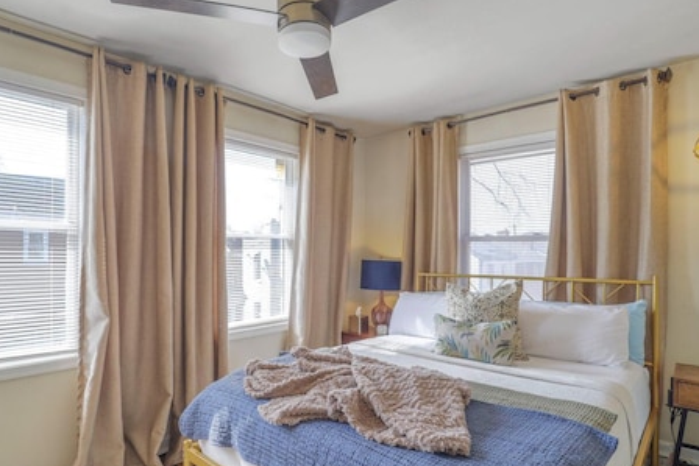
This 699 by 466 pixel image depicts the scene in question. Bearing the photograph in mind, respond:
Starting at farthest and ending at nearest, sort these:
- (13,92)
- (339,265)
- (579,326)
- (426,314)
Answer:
(339,265) → (426,314) → (579,326) → (13,92)

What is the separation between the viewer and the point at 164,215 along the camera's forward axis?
252cm

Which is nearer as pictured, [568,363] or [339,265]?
[568,363]

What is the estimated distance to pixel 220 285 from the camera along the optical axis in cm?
290

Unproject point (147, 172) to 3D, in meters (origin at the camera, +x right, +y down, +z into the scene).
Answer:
(-1.26, -0.37, 2.55)

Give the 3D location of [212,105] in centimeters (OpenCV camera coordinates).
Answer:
(-95, -88, 288)

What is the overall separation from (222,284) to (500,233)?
7.26ft

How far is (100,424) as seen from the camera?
7.34ft

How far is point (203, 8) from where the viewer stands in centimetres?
155

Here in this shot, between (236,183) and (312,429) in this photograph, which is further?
(236,183)

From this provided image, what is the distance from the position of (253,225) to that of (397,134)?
172 cm

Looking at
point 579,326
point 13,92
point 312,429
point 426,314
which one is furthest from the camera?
point 426,314

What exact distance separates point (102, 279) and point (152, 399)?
0.83 m

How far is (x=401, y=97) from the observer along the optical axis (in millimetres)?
3280

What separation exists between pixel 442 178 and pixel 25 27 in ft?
9.61

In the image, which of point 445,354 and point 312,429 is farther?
point 445,354

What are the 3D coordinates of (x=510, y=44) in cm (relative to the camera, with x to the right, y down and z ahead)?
(90, -106, 250)

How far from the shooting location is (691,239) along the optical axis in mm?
2752

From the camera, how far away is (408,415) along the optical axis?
150 centimetres

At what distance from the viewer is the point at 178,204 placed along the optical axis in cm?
263

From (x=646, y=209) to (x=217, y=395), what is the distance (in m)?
2.72

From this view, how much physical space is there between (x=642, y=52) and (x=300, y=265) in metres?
2.65

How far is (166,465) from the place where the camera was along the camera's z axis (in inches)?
99.0
